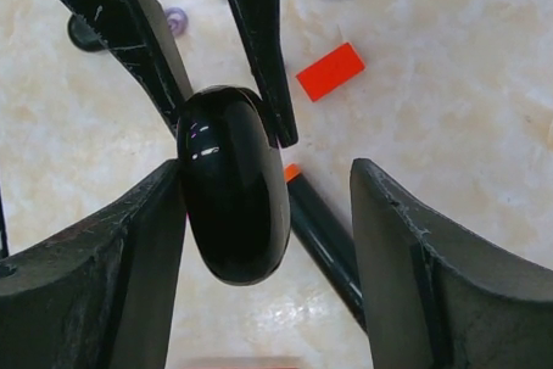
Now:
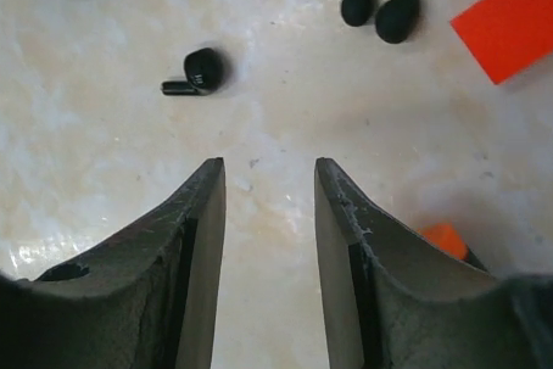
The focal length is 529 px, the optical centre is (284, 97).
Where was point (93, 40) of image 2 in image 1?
[116, 79]
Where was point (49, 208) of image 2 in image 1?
[67, 176]
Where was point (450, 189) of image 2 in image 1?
[294, 151]
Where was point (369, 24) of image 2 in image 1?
hidden
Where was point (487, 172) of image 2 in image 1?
[309, 143]
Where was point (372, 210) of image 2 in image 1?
on the gripper
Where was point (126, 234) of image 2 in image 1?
on the gripper
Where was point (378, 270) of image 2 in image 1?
on the gripper
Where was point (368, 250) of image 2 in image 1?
on the gripper
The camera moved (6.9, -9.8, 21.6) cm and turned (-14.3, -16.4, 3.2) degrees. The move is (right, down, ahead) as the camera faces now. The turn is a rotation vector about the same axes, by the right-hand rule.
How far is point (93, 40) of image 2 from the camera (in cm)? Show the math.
In image 1: (116, 79)
Lens distortion: small
With the camera's turn undone = (116, 79) rotated by (14.3, 16.4, -3.2) degrees = (266, -48)
Parallax in x = 266 − 93 = 173 px
Pixels from centre = 266 − 284 = -18 px
Depth = (focal length × move right − pixels from centre × move ahead) / parallax = (529 × 6.9 − (-18) × 21.6) / 173 = (3650.1 − (-388.8)) / 173 = 4038.9 / 173 = 23.3 cm
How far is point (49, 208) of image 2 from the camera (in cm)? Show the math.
In image 1: (67, 176)
Lens distortion: small
With the camera's turn undone = (67, 176) rotated by (14.3, 16.4, -3.2) degrees = (232, 49)
Parallax in x = 232 − 49 = 183 px
Pixels from centre = 232 − 284 = -52 px
Depth = (focal length × move right − pixels from centre × move ahead) / parallax = (529 × 6.9 − (-52) × 21.6) / 183 = (3650.1 − (-1123.2)) / 183 = 4773.3 / 183 = 26.1 cm
